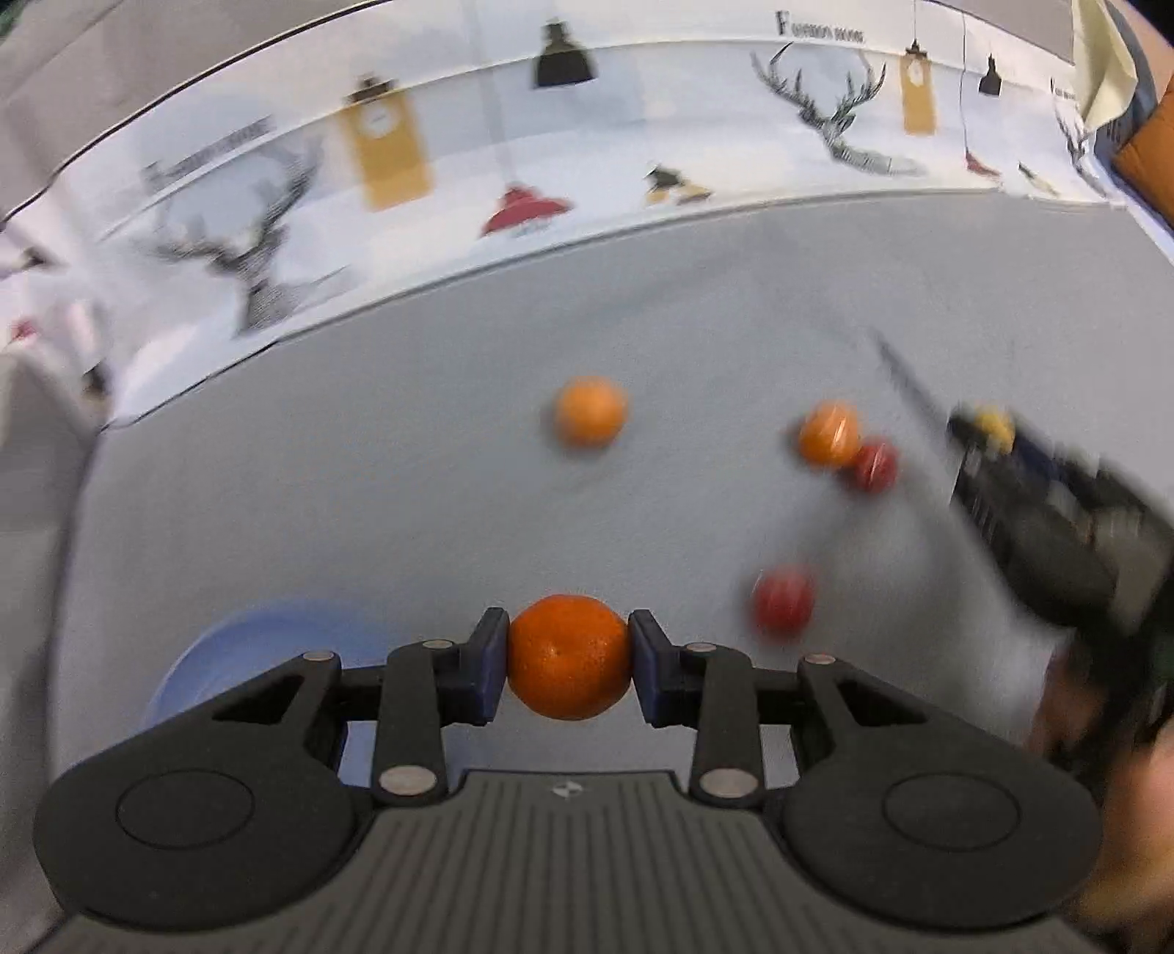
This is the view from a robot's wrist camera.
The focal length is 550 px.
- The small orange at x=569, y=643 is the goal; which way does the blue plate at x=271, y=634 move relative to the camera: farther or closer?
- Closer.
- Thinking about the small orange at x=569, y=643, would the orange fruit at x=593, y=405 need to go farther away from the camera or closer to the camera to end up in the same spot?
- Closer.
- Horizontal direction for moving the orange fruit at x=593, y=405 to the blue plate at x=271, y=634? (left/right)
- Left.
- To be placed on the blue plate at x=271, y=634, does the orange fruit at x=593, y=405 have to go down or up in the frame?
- Down.
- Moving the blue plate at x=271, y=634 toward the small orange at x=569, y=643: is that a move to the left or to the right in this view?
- Right.
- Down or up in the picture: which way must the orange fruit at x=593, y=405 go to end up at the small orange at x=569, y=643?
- Down.
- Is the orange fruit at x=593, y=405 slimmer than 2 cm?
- No.
